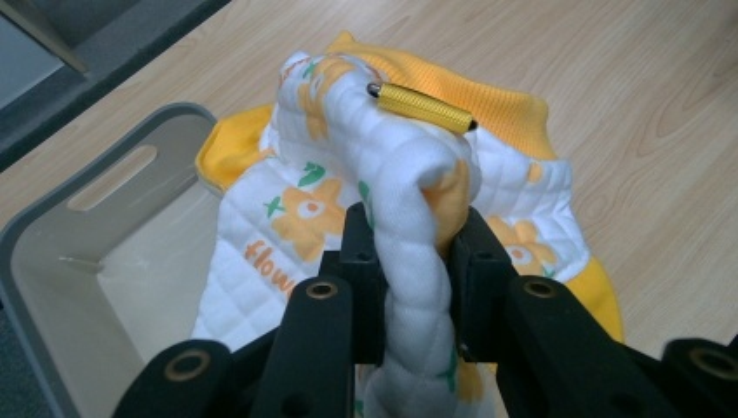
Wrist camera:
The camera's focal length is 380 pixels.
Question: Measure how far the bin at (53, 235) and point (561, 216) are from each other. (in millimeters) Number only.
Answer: 374

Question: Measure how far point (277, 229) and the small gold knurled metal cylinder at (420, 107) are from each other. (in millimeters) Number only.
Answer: 60

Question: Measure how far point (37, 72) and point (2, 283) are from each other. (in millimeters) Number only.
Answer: 1242

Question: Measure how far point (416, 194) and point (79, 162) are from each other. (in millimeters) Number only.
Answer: 468

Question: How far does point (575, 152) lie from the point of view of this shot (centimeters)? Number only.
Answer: 34.6

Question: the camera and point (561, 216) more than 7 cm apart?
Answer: Yes

